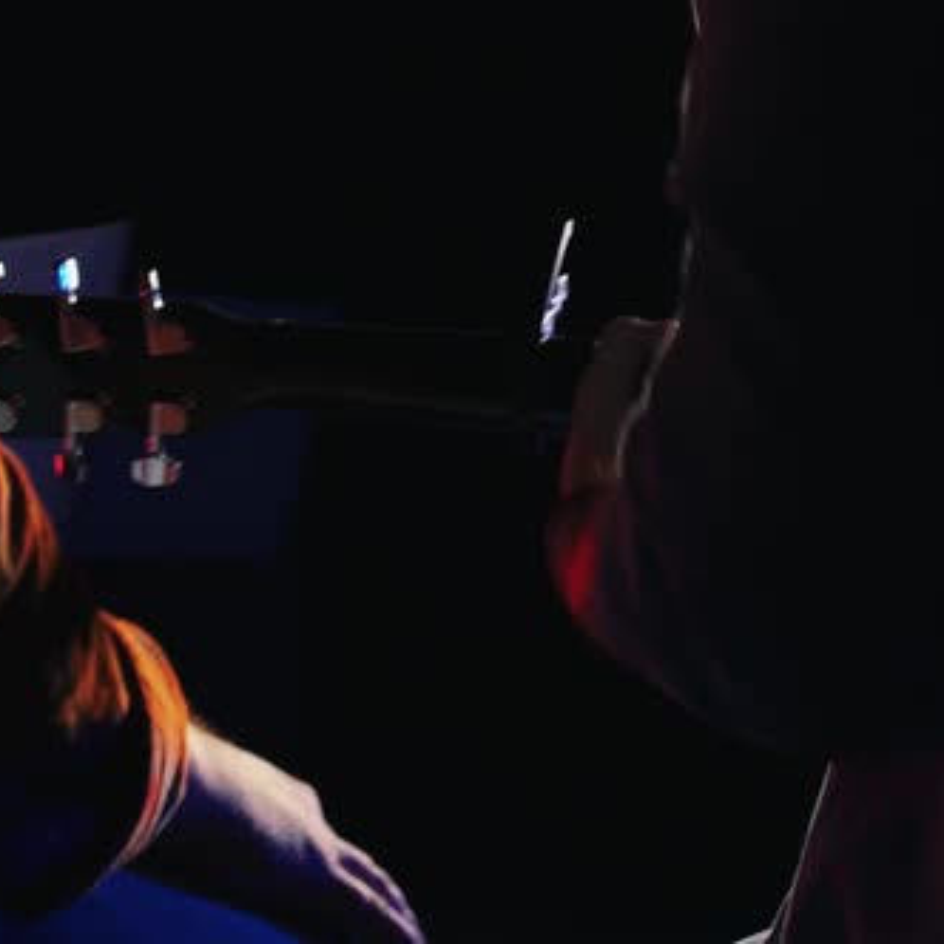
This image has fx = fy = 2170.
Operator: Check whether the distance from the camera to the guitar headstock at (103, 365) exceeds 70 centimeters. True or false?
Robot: True.
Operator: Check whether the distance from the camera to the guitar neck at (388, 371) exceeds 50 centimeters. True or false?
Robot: True.
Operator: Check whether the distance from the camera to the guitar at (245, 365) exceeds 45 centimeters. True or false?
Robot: True.
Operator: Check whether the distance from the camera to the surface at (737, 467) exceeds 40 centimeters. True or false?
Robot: True.
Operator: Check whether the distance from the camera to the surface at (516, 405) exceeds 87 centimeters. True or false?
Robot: True.
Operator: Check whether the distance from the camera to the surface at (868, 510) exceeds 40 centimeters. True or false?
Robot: True.
